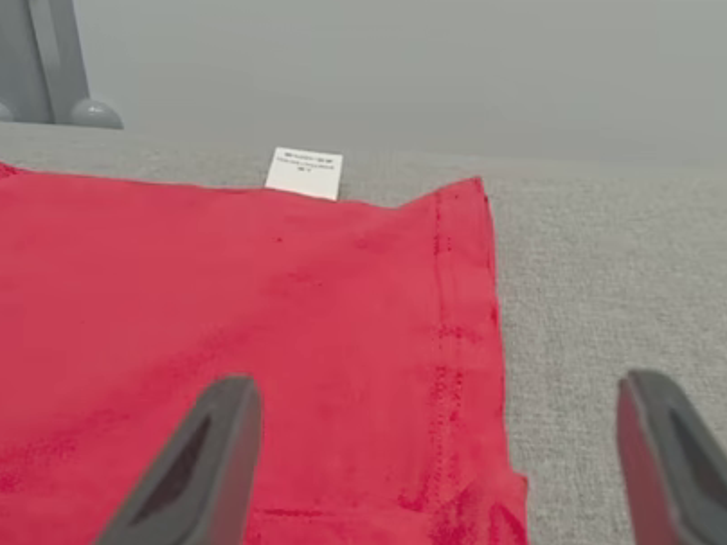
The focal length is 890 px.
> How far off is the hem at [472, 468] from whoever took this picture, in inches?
Somewhere near 7.6 in.
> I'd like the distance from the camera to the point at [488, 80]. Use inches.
Around 24.9 in.
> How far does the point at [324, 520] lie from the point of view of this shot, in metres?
Roughly 0.176 m from the viewpoint.
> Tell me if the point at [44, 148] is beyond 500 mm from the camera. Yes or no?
no
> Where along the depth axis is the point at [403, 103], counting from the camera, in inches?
Around 25.6 in.
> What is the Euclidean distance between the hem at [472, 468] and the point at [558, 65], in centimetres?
Looks like 47.8 cm.
